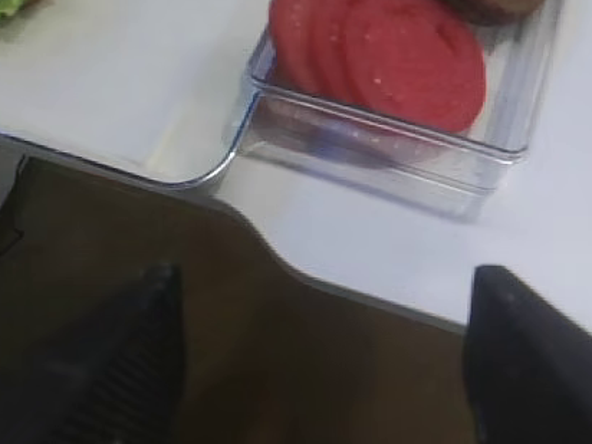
Q: the depth at the spot at (338, 150)? I need it in cm. Spell it out.
A: Thirty-six centimetres.
Q: Need depth of the spot at (374, 438) from the camera. I need it in cm. Spell it out.
A: One hundred six centimetres.
Q: Any idea how far the spot at (145, 443) is from the spot at (374, 438)? I need it in cm. Spell it out.
A: One hundred centimetres.
